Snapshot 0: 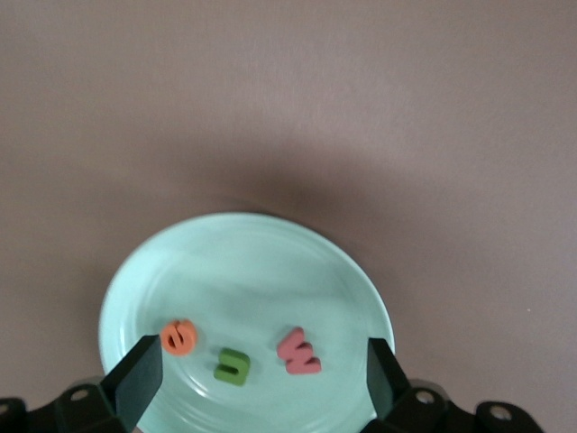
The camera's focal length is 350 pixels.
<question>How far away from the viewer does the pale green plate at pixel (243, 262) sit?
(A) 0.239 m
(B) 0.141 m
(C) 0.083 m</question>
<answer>A</answer>
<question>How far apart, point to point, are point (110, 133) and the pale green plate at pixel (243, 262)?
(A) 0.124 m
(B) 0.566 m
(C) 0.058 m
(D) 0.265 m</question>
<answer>A</answer>
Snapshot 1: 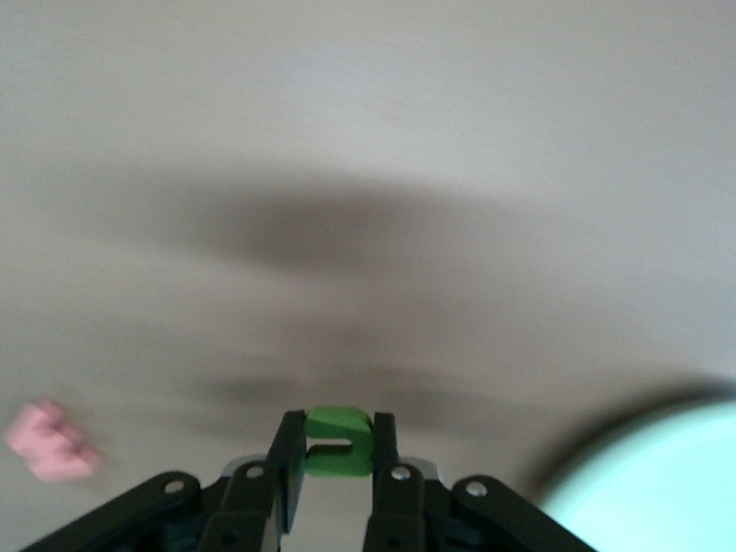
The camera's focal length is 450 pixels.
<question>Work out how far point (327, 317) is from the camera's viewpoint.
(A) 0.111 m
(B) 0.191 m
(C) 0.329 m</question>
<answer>B</answer>
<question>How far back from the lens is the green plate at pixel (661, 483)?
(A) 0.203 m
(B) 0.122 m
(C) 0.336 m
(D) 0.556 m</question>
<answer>A</answer>
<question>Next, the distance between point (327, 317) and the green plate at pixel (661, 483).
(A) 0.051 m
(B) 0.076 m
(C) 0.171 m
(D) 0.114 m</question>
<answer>C</answer>
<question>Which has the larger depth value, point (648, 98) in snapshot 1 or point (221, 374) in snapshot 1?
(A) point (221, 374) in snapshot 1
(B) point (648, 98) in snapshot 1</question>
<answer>A</answer>
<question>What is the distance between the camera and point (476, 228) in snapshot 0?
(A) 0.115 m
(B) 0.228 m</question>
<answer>B</answer>
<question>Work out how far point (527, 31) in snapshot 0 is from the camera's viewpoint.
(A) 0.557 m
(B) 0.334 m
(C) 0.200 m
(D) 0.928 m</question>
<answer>C</answer>
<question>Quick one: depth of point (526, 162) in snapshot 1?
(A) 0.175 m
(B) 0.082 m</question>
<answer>A</answer>
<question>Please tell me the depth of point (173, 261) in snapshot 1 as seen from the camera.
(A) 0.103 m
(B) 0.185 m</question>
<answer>B</answer>
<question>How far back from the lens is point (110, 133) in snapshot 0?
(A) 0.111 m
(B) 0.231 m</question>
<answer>B</answer>
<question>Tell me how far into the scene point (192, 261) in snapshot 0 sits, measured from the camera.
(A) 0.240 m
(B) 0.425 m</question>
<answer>A</answer>
